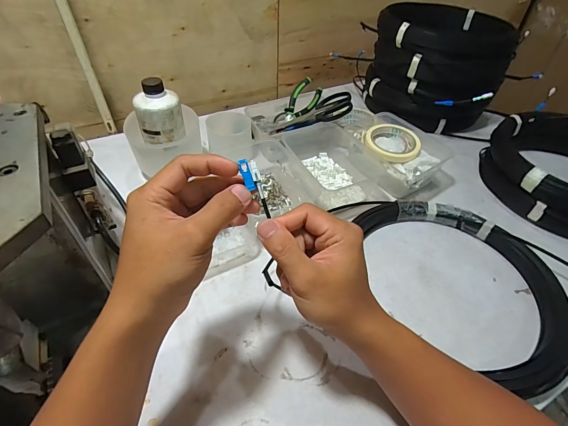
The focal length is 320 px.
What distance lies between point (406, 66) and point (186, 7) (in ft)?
1.592

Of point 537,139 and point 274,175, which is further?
point 537,139

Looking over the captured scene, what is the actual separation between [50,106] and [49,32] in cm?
15.0

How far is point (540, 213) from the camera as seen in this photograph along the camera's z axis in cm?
50.7

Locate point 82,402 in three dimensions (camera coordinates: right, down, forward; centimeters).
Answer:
(-12.7, 11.9, 20.2)

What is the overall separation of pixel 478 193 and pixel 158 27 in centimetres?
73.3

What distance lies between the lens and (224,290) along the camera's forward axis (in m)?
0.437

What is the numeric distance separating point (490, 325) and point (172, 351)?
0.392 m

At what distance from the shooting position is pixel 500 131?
1.937 ft

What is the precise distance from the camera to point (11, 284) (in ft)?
1.033

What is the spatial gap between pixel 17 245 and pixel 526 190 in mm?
644

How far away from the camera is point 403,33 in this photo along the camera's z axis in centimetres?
62.1

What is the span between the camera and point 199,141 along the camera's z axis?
0.585 metres

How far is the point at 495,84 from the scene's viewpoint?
2.233 ft

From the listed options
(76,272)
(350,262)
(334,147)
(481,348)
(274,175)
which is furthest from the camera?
(334,147)

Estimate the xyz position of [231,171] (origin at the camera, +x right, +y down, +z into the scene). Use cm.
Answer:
(-4.2, -3.3, 25.6)

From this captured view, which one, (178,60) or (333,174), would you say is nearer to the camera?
(333,174)

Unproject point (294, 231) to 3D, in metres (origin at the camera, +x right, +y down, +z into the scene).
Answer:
(0.009, 0.016, 0.278)

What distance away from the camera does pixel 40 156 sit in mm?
273

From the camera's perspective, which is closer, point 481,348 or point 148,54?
point 481,348

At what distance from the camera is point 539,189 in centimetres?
49.8

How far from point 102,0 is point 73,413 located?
0.714 meters

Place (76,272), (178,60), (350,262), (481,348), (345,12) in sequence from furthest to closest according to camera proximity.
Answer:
(345,12) > (178,60) > (481,348) > (76,272) > (350,262)
